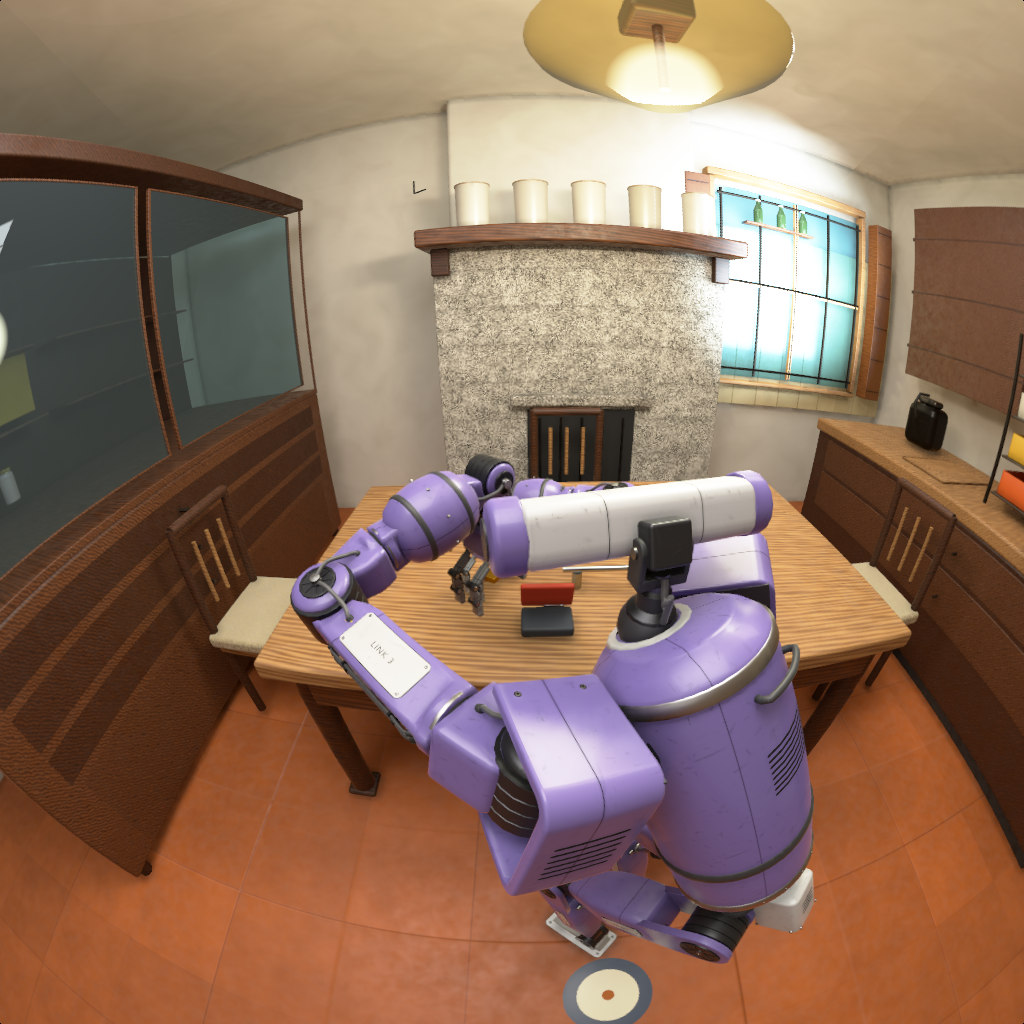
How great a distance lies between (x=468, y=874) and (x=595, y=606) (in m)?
0.988

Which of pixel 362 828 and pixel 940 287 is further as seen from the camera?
pixel 940 287

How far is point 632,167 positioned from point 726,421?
77.92 inches

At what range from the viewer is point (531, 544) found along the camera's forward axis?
0.395 metres

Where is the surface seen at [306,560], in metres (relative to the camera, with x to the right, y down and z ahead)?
(-1.285, 0.303, 2.510)

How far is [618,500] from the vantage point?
0.412 m

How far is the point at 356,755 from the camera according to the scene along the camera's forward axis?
123.1cm

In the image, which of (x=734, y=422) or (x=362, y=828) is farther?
(x=734, y=422)

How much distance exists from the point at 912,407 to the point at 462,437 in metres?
2.935

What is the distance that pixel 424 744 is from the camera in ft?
1.243

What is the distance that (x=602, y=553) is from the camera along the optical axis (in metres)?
0.411

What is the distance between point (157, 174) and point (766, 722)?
7.480ft

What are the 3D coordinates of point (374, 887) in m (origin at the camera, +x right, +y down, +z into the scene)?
(-0.445, 1.215, 0.991)

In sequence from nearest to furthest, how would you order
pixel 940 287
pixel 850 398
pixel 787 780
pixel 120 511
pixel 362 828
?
pixel 787 780 → pixel 120 511 → pixel 362 828 → pixel 940 287 → pixel 850 398

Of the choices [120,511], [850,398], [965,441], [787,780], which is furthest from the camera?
[850,398]

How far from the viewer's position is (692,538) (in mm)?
407

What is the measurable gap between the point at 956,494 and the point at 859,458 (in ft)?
2.421

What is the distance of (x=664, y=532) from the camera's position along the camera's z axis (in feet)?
1.277

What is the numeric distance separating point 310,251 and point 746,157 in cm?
324.3

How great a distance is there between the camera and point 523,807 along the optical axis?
0.322 metres

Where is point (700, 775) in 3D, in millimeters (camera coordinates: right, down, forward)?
(180, 251, 337)

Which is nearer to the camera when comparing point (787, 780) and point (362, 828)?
point (787, 780)

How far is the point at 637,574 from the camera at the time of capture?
1.346ft
